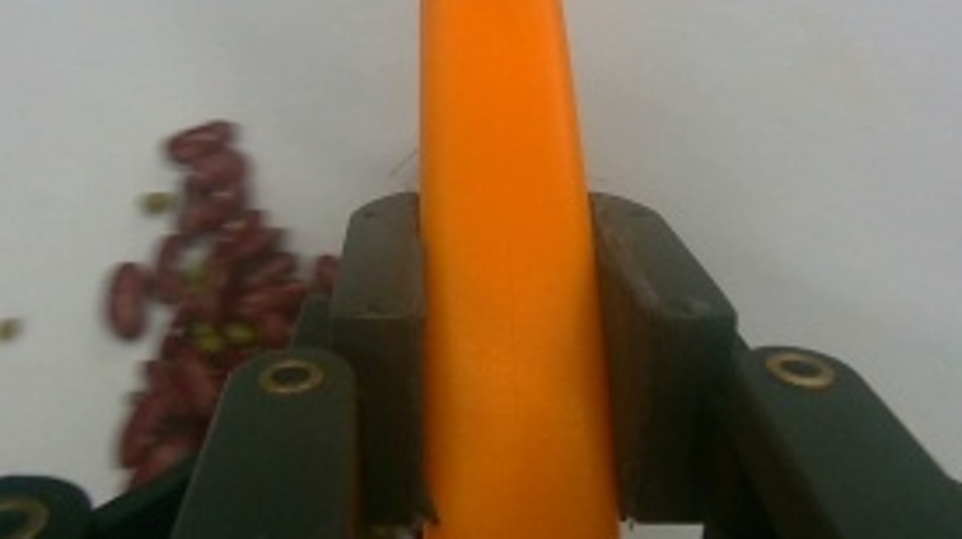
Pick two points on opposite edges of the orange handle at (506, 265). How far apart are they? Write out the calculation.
Actual size ≈ 1.9 cm
Endpoints: (429, 267), (593, 264)
Apparent size = sqrt((593 - 429)^2 + (267 - 264)^2) = 164 px
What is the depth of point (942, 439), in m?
0.157
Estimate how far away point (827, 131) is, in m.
0.188
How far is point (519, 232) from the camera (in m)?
0.086
